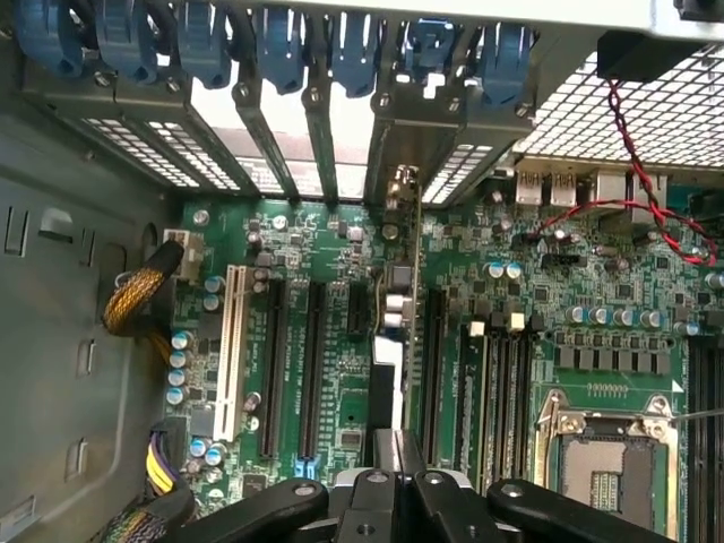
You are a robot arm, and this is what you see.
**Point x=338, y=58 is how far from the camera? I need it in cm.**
11.6 centimeters

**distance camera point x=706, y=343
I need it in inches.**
9.3 inches

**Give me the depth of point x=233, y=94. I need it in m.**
0.129 meters

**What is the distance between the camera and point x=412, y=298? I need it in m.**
0.168 meters

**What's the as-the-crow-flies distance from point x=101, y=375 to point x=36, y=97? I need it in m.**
0.107 meters

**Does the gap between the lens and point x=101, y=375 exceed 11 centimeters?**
yep

